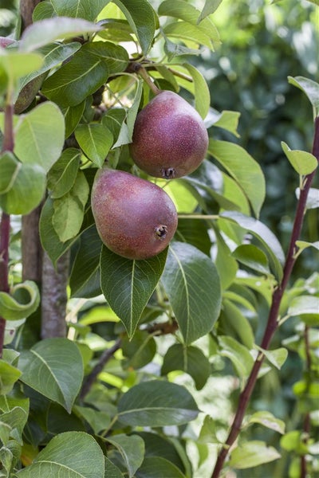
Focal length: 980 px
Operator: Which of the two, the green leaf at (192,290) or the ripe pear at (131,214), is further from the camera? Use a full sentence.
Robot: Of the green leaf at (192,290) and the ripe pear at (131,214), the more remote from the camera is the green leaf.
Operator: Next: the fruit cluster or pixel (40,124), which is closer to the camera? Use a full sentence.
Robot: Between pixel (40,124) and the fruit cluster, the nearer to the camera turns out to be pixel (40,124).
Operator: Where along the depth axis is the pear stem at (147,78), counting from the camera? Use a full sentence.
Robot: The pear stem at (147,78) has a depth from the camera of 777 mm.
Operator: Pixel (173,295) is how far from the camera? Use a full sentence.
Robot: Pixel (173,295) appears at a camera distance of 807 mm.
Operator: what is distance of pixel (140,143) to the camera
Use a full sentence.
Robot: The estimated depth of pixel (140,143) from the camera is 731 mm.
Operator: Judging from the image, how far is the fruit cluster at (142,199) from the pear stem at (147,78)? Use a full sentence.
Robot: Going straight from the fruit cluster at (142,199) to the pear stem at (147,78) covers 125 mm.
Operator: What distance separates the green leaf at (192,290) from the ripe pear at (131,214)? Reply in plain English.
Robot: Straight-line distance, the green leaf at (192,290) to the ripe pear at (131,214): 141 mm.
